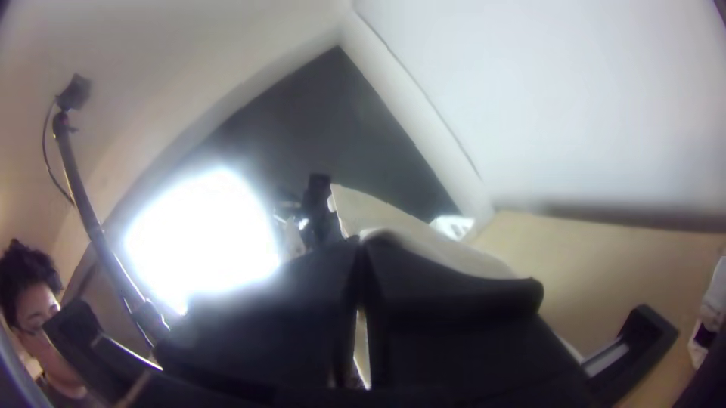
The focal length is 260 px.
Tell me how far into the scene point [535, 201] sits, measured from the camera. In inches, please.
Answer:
41.5 in.
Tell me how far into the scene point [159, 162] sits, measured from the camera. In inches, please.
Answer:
53.5 in.
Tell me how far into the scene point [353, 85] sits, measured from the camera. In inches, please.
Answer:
69.5 in.
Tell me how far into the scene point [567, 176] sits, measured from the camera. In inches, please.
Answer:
30.1 in.
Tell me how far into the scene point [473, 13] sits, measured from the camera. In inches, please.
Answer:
26.7 in.
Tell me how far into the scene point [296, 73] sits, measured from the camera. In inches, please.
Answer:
66.7 in.
